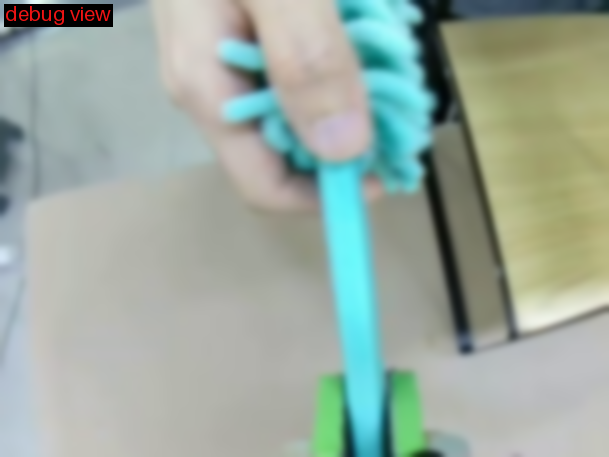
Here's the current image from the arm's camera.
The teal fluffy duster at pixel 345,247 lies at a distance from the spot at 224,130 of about 5 cm.
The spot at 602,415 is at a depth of 38 cm.
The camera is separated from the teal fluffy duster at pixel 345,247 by 13 cm.
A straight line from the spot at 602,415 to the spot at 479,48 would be 32 cm long.
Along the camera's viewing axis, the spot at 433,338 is 41 cm out.
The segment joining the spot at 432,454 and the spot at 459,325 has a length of 33 cm.
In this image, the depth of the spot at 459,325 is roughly 41 cm.
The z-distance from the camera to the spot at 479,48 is 30 cm.
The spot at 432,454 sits 10 cm from the camera.
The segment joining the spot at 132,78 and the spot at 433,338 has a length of 153 cm.
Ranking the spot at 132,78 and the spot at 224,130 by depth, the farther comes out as the spot at 132,78.
